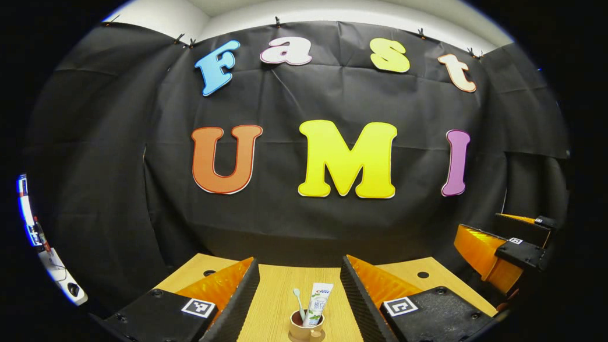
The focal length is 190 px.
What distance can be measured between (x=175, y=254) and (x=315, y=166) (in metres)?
0.75

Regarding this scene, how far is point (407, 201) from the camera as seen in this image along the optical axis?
609 mm

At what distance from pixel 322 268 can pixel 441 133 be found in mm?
777

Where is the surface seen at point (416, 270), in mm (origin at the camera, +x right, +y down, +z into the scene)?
(452, 433, 539)

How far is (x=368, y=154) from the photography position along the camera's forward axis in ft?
2.03

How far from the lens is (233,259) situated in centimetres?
61.4

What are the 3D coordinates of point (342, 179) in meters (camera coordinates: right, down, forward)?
(0.129, 0.030, 0.620)

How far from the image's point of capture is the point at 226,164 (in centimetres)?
63.3

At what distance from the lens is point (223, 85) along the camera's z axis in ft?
2.15

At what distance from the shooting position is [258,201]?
62.3 cm

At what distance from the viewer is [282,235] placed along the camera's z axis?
61.3 centimetres

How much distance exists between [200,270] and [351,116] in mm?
841

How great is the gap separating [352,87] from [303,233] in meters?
0.64

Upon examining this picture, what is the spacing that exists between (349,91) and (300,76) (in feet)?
0.64

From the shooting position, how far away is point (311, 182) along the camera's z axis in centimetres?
62.3

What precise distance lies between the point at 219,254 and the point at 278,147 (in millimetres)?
525

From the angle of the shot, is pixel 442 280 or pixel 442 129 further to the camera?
pixel 442 129

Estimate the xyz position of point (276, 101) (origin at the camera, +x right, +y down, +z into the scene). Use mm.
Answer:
(-103, -300, 653)

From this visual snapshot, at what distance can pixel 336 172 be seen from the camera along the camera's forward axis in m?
0.62
